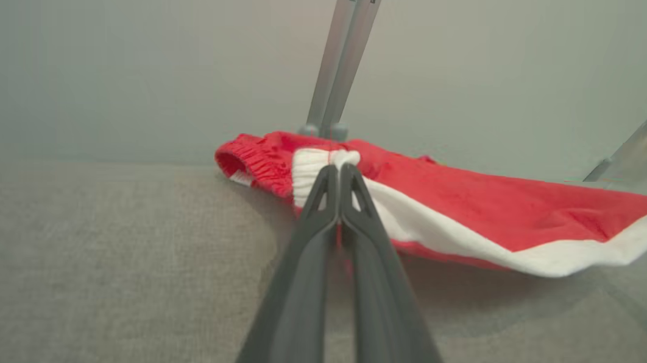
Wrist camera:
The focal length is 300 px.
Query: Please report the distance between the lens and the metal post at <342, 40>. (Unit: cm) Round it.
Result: 46 centimetres
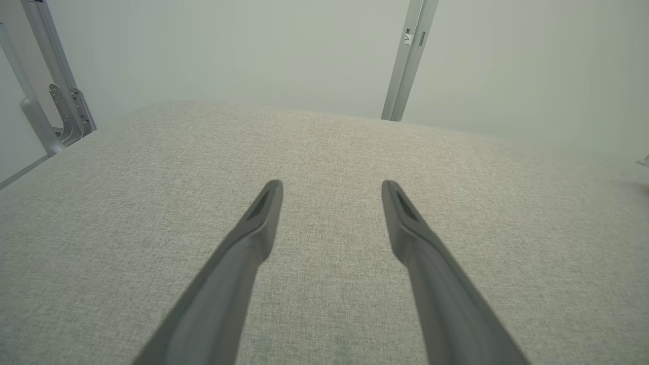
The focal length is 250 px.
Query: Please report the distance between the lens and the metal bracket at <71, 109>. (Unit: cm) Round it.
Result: 74 centimetres
